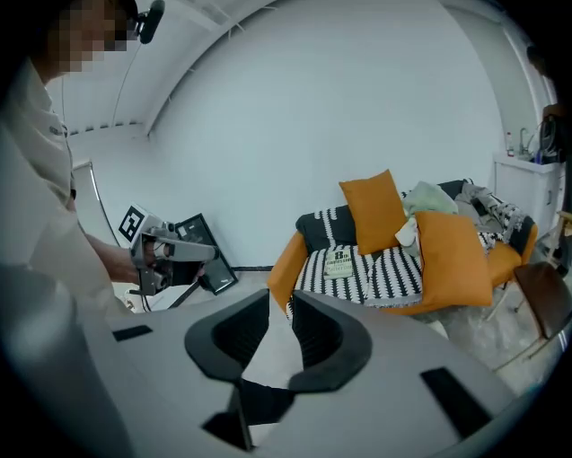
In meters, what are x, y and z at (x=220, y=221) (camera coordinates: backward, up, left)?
(-1.655, 0.098, 0.848)

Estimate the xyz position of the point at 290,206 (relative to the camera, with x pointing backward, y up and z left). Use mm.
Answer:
(-1239, 212, -41)

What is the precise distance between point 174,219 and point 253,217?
1.429 meters

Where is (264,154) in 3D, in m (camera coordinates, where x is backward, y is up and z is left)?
(-1.113, 0.661, 0.192)

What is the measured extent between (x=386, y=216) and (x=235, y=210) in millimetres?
1437

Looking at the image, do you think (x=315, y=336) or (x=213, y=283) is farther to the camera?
(x=213, y=283)

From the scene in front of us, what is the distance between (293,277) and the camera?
2.976 ft

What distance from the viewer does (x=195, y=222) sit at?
1.459 metres

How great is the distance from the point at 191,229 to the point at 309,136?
1588 millimetres

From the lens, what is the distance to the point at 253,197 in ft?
4.395

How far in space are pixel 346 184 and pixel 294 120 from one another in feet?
2.141

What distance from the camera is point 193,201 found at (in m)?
1.705

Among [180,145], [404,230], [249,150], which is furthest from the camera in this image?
[180,145]

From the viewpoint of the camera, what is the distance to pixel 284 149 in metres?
1.036

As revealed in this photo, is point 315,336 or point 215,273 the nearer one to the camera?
point 315,336

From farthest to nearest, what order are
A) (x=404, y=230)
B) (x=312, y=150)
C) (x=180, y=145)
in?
(x=180, y=145), (x=312, y=150), (x=404, y=230)

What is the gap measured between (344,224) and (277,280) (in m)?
0.677

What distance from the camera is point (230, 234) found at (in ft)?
5.561

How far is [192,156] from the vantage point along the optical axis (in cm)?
139.3

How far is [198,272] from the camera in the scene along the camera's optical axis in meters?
0.210

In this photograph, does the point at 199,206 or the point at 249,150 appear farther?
the point at 199,206

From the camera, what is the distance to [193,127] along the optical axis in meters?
1.216

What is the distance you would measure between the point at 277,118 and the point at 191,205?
164.8cm
